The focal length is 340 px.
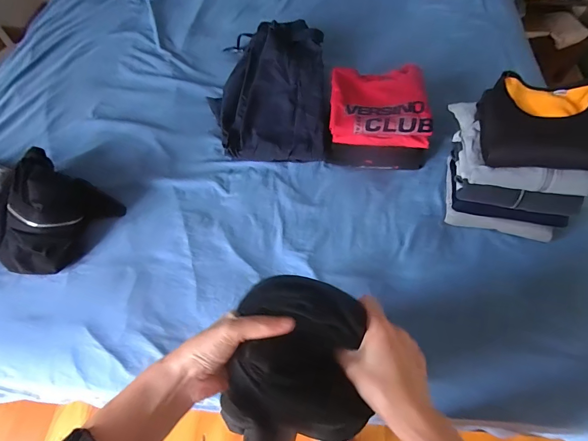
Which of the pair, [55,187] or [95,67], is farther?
[95,67]

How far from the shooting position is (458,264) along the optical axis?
826 mm

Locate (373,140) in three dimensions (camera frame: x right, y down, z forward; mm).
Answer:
(212, -212, 917)

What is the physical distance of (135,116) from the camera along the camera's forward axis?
109.7cm

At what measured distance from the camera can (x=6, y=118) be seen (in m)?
1.056

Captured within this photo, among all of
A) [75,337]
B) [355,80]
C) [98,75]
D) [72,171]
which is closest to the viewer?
[75,337]

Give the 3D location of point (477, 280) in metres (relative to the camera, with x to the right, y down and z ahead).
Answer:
(0.426, 0.140, 0.799)

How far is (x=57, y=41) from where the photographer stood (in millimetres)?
1254

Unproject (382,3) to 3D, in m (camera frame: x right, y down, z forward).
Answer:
(0.370, -0.910, 1.445)

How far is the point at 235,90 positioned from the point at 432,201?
666 millimetres

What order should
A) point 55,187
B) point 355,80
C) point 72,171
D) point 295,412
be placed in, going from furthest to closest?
point 355,80 > point 72,171 > point 55,187 > point 295,412

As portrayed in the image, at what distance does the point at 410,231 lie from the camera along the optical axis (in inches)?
34.54

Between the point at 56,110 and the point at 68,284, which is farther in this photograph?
the point at 56,110

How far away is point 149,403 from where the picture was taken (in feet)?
0.941

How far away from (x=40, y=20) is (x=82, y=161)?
32.93 inches

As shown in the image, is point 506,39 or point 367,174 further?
point 506,39

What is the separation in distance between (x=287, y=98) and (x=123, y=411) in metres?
0.923

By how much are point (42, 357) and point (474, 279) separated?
970 millimetres

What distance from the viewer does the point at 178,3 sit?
1.433 meters

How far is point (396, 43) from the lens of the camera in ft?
4.399

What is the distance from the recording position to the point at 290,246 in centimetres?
84.8

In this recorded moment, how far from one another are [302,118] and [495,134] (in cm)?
50.9

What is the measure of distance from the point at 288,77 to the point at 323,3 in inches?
24.59
